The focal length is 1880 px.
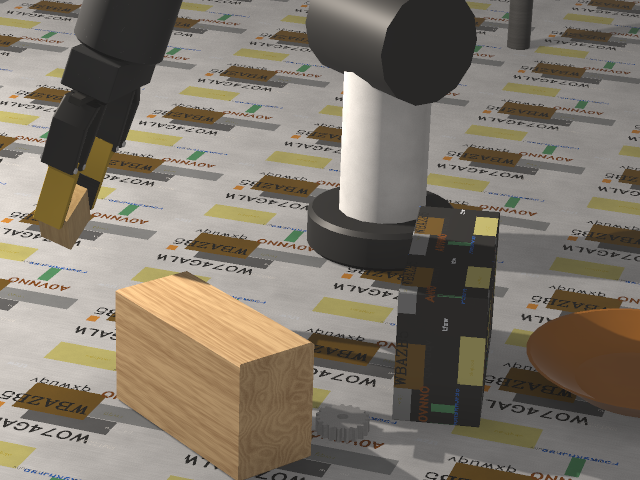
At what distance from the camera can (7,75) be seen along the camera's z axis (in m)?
2.123

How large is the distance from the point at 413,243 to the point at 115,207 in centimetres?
42.3

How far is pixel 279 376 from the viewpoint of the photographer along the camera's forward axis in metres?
1.279

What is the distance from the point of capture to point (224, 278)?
1611 millimetres

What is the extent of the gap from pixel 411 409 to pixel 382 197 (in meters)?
0.307

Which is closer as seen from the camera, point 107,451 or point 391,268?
point 107,451

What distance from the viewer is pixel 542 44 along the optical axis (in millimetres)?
2305

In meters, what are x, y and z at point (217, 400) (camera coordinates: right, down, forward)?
(-0.070, 0.110, 1.284)

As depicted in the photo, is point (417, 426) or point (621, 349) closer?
point (417, 426)

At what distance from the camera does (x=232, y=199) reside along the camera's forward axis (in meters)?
1.785

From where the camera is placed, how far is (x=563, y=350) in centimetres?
147.2

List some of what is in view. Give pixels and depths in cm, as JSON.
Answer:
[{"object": "gear", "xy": [342, 423], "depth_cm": 134.9}, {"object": "block", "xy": [214, 374], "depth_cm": 128.0}]

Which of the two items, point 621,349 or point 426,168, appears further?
point 426,168

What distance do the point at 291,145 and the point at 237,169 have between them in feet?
0.303

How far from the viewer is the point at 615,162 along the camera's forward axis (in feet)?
6.283

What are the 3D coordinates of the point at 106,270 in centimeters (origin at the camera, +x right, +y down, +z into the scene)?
(-18.4, 2.6, 161.9)

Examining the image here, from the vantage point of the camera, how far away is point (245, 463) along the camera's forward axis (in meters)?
1.285

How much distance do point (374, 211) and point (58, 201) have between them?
1.036ft
